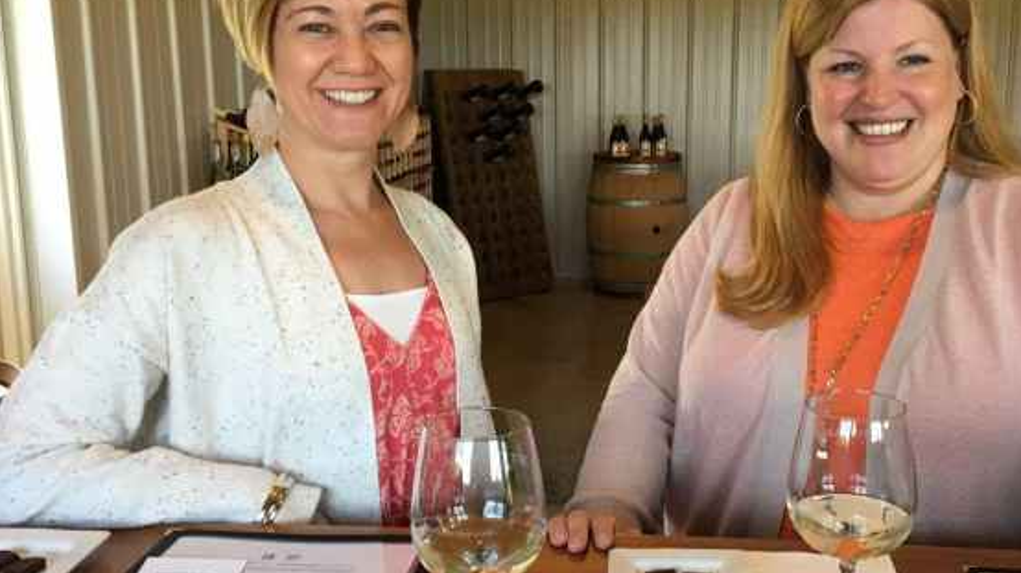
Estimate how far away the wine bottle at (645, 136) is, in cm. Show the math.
Edges: (645, 114), (644, 157)
True size: about 29.6 cm
Size in the image = sqrt((645 - 644)^2 + (157 - 114)^2) = 43 px
Focal length: about 990 px
Distance = focal length * true size / size in the image = 990 * 29.6 / 43 = 681.5 cm
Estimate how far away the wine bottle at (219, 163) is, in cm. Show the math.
Edges: (216, 138), (214, 183)
True size: about 17.8 cm
Size in the image = sqrt((216 - 214)^2 + (183 - 138)^2) = 45 px
Distance = focal length * true size / size in the image = 990 * 17.8 / 45 = 391.6 cm
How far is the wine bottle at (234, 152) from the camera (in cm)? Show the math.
Edges: (235, 132), (235, 177)
True size: about 17.1 cm
Size in the image = 177 - 132 = 45 px
Distance = focal length * true size / size in the image = 990 * 17.1 / 45 = 376.2 cm
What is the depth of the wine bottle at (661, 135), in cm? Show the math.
Edges: (659, 114), (661, 157)
True size: about 29.5 cm
Size in the image = sqrt((661 - 659)^2 + (157 - 114)^2) = 43 px
Distance = focal length * true size / size in the image = 990 * 29.5 / 43 = 679.2 cm
